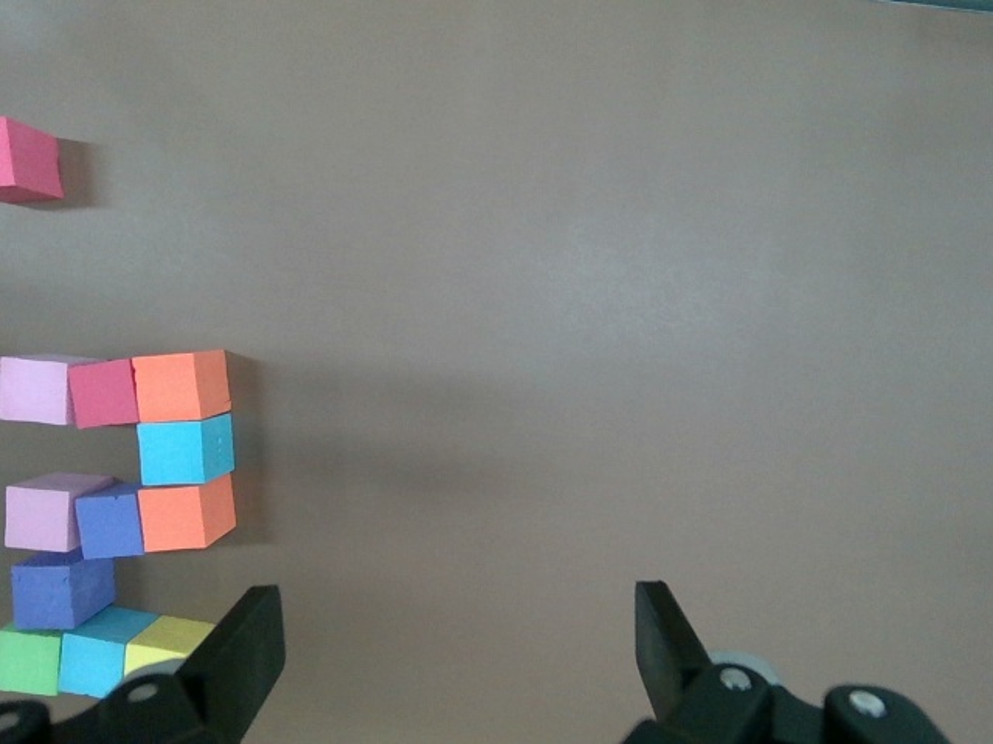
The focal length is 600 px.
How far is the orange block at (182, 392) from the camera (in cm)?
54.6
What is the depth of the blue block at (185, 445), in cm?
56.1
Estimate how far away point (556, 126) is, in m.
0.57
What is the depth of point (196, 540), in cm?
55.2
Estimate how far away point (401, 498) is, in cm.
60.4
